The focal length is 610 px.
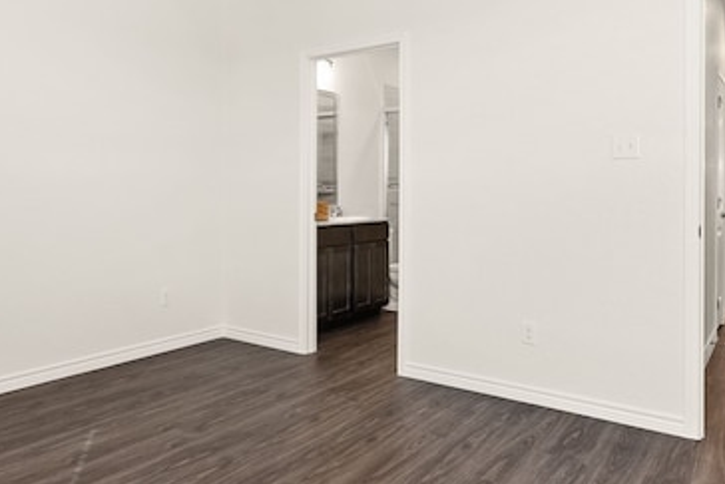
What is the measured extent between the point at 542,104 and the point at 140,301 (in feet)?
9.42

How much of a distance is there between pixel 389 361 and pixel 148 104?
8.01 feet

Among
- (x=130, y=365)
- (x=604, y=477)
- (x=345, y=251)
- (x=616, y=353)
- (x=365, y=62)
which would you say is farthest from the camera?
(x=365, y=62)

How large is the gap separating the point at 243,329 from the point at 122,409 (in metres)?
1.61

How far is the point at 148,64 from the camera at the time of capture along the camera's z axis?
13.4 feet

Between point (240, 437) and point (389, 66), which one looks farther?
point (389, 66)

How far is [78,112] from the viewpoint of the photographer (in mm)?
3650

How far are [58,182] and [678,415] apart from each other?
3.56m

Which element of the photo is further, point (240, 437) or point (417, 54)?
point (417, 54)

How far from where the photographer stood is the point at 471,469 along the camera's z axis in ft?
8.86

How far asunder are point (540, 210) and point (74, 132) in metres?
2.82

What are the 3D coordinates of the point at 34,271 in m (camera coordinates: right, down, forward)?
(-1.97, 0.18, 3.46)

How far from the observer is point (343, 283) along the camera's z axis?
5160 mm

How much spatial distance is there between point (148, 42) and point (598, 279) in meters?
3.22

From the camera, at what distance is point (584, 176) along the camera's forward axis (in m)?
3.34

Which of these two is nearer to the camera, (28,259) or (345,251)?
(28,259)

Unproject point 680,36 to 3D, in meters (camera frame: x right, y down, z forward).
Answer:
(1.48, -0.98, 3.07)

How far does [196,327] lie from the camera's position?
15.2 ft

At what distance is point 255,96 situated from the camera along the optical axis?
457cm

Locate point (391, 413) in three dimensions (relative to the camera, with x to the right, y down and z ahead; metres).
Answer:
(0.13, 0.88, 3.30)

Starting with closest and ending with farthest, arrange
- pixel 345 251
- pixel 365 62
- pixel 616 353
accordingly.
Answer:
pixel 616 353 → pixel 345 251 → pixel 365 62

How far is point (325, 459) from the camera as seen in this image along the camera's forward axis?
2.71 meters

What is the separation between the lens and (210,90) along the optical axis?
15.1 feet
